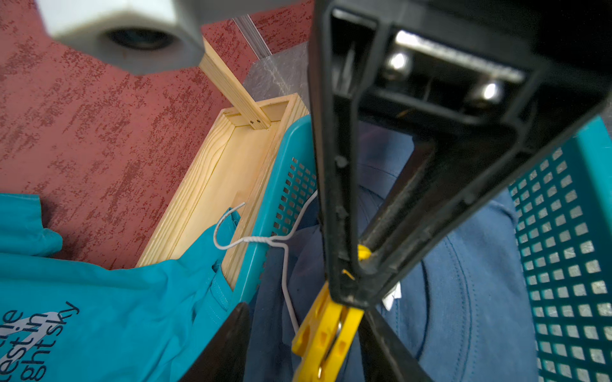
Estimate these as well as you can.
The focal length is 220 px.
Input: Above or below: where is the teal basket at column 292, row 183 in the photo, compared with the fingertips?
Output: Above.
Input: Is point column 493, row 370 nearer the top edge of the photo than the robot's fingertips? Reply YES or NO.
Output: NO.
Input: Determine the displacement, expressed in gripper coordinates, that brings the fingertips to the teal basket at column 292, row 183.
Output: Left: 0.015 m, down: 0.031 m, forward: 0.189 m.
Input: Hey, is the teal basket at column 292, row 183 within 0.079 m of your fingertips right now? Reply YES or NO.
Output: NO.
